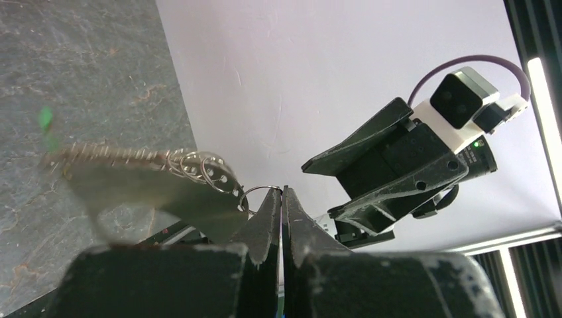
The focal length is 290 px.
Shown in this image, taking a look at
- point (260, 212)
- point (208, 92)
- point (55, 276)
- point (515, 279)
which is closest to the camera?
point (260, 212)

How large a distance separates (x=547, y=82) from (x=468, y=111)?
2476 millimetres

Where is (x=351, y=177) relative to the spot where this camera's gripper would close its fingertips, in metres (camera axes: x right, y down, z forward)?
(0.069, -0.001, 0.144)

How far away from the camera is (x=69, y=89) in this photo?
1.415ft

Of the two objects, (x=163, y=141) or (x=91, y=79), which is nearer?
(x=91, y=79)

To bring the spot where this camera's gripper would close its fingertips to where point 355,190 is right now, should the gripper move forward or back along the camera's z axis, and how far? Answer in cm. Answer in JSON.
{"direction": "forward", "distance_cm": 14.1}

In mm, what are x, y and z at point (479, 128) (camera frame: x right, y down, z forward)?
(177, -28, 259)

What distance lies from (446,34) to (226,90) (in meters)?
0.64

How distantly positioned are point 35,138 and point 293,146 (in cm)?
59.9

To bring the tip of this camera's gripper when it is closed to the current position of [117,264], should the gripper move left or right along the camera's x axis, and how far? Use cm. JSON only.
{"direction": "left", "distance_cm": 1.7}

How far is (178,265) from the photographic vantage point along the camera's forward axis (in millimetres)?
32

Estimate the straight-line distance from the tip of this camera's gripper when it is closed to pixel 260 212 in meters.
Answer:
0.04

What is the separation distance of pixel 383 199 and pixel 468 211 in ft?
2.41

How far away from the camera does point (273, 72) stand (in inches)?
33.27

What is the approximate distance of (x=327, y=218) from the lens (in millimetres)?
621

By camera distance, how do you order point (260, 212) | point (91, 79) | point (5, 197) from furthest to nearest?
point (91, 79), point (5, 197), point (260, 212)

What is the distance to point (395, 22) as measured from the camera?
802 millimetres

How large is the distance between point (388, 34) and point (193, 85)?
0.59 metres

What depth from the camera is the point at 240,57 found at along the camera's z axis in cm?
85.2

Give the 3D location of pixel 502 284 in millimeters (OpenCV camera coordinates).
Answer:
(2590, 1497, 3389)

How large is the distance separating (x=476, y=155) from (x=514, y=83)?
66.0cm

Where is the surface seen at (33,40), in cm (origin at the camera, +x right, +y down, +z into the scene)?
(-35.1, -16.7, 39.5)

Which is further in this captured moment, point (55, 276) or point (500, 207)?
point (500, 207)

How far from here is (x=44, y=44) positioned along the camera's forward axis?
409mm

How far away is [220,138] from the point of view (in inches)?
34.21

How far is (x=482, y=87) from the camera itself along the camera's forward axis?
0.24 metres

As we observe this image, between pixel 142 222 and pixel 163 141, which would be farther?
pixel 163 141
